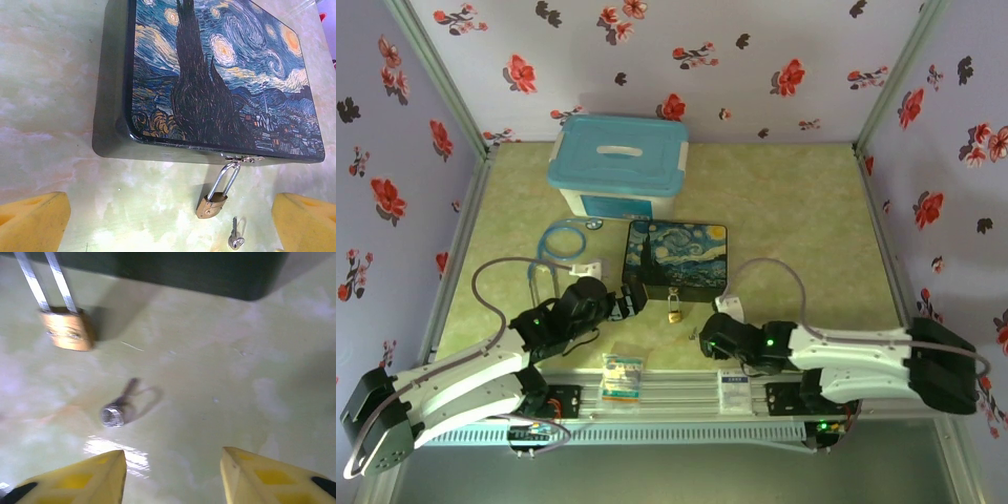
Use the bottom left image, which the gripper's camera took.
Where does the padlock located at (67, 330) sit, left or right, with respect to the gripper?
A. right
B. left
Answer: B
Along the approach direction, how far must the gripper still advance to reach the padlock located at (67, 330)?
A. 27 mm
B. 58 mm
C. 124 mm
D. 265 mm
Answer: B
